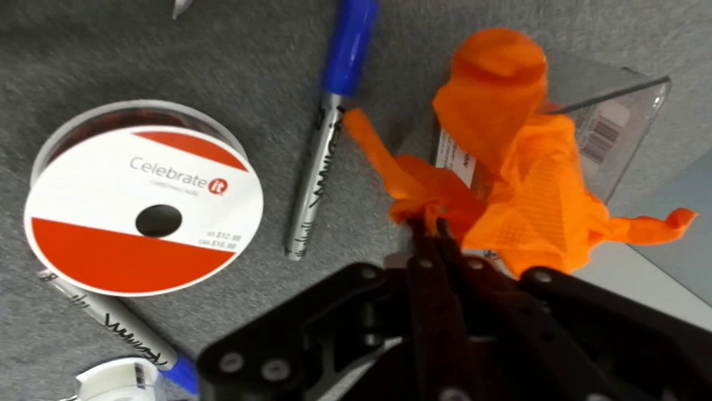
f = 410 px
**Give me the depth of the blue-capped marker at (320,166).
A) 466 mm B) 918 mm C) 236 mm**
C)

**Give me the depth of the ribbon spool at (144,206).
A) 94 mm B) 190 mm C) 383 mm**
B)

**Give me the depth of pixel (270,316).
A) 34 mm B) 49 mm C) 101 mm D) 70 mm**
C)

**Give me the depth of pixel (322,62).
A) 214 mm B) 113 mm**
A)

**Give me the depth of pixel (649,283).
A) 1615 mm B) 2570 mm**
A)

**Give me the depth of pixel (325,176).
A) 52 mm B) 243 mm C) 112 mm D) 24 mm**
B)

